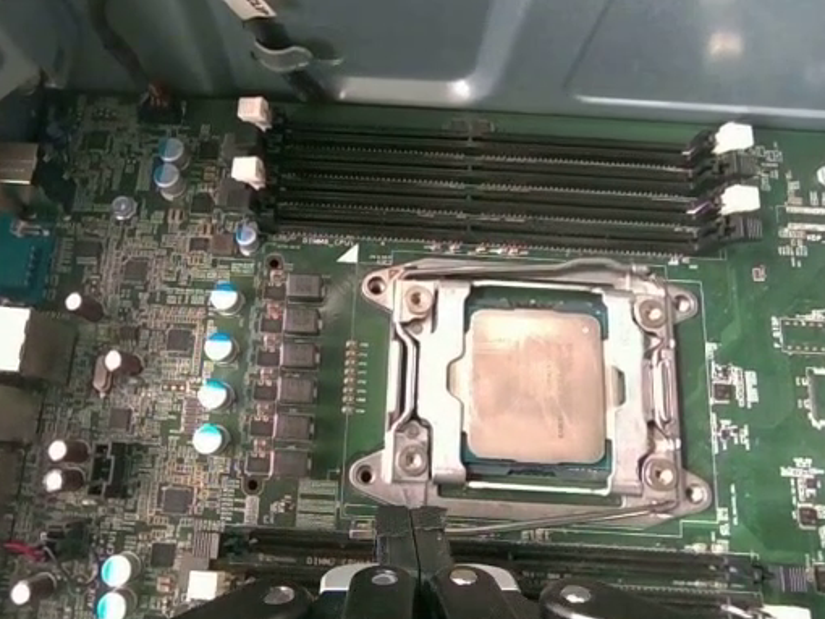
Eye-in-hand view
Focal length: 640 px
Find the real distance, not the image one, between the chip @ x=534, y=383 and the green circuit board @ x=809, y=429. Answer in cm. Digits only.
8.4
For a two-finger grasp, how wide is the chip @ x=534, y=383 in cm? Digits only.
4.4
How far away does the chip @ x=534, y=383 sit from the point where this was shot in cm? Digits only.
18.2
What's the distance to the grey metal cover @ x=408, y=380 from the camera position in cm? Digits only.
18.6
